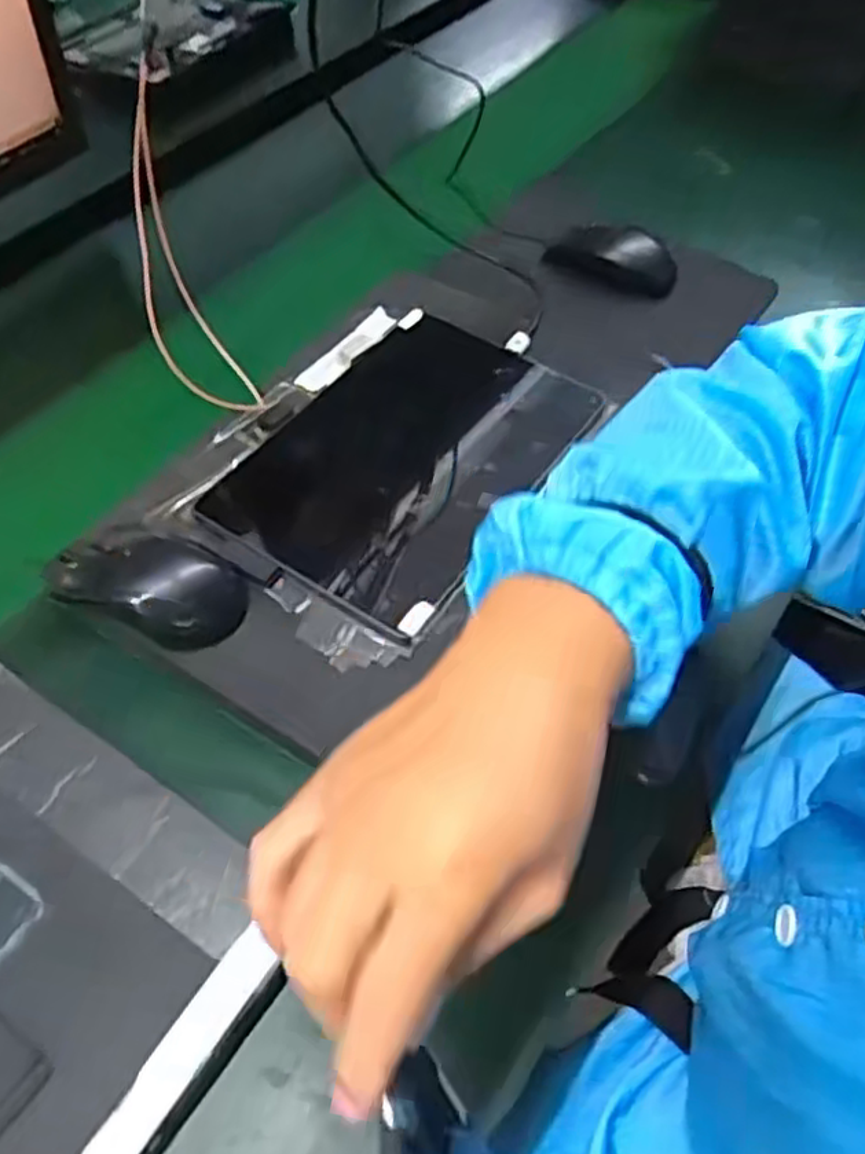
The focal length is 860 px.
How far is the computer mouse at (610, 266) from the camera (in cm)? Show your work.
Opposite edges: (557, 238), (675, 284)
True size ≈ 10.9 cm
Apparent size = √((675 - 557)² + (284 - 238)²) = 127 px
Distance = focal length · true size / apparent size = 860 · 10.9 / 127 = 73.8 cm
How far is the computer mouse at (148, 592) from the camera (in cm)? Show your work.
Opposite edges: (64, 551), (238, 627)
True size ≈ 11.1 cm
Apparent size = √((238 - 64)² + (627 - 551)²) = 190 px
Distance = focal length · true size / apparent size = 860 · 11.1 / 190 = 50.2 cm
